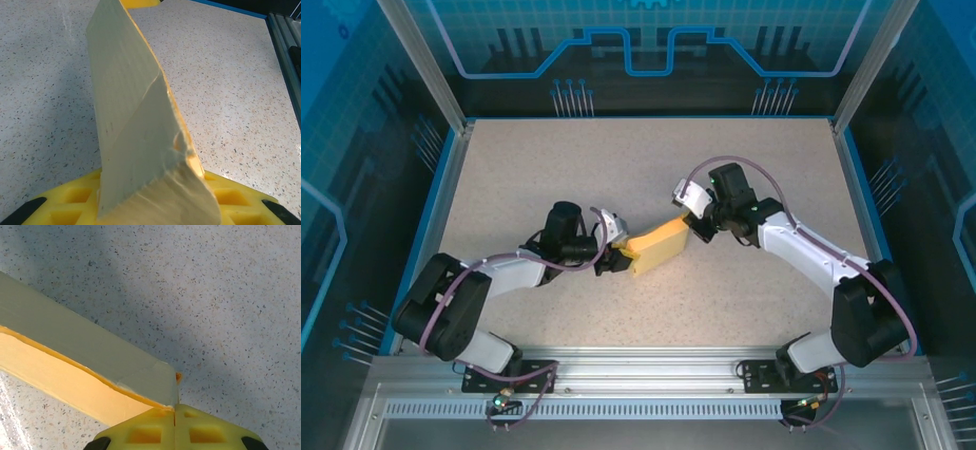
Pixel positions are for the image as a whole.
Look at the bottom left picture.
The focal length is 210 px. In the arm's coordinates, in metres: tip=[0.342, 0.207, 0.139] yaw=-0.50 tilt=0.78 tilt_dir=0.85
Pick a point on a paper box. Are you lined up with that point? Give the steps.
Paper box: pixel (80, 361)
Spot straight below the gripper: (148, 406)
Offset right in the picture ≈ -0.040 m
Offset up in the picture ≈ 0.021 m
Picture right, in the arm's axes = (cos(yaw), sin(yaw)) = (cos(-0.50), sin(-0.50)) = (0.878, -0.479)
Picture up, in the arm's axes = (-sin(yaw), cos(yaw)) = (0.479, 0.878)
Move = offset right * picture right + offset up * picture up = -0.040 * (0.878, -0.479) + 0.021 * (0.479, 0.878) = (-0.025, 0.038) m
Goal = tip + move = (0.342, 0.207) + (-0.025, 0.038) = (0.317, 0.245) m
Length of the move = sqrt((-0.025)^2 + 0.038^2) = 0.045 m
Lined up (within 0.02 m)? 0.045 >= 0.02, so no
